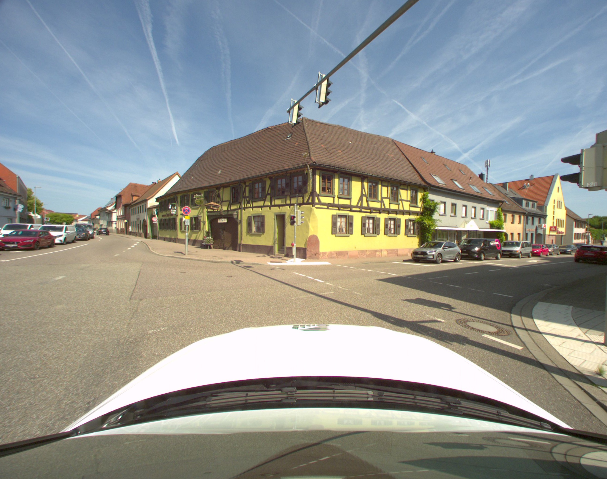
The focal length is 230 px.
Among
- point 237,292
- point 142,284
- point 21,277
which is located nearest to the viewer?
point 237,292

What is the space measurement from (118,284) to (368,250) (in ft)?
50.7

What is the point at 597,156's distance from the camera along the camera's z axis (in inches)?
149

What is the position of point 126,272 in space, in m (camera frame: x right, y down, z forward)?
(-7.08, 1.31, 8.88)

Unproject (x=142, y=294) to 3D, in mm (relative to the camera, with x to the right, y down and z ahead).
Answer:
(-4179, 1398, 5736)

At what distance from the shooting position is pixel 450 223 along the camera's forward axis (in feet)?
75.4

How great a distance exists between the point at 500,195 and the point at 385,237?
1984cm

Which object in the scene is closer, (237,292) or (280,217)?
(237,292)

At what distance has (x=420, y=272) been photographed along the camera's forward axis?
10.9m

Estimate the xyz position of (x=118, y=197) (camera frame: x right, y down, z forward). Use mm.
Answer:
(-47568, -10018, 57155)

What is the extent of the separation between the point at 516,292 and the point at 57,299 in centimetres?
1227

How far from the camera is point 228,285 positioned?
7.01 meters

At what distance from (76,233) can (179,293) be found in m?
27.6

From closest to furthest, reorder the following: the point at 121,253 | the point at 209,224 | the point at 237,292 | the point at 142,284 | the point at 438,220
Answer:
the point at 237,292 < the point at 142,284 < the point at 121,253 < the point at 438,220 < the point at 209,224

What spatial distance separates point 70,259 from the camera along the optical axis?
481 inches

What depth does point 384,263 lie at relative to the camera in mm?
15355

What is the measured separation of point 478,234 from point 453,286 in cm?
2435

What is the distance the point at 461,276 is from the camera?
10.1 meters

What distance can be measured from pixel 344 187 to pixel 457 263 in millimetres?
9904

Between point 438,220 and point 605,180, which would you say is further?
point 438,220

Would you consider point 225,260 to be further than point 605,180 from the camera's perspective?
Yes

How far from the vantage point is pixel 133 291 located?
19.9ft

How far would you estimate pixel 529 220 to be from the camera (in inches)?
1277
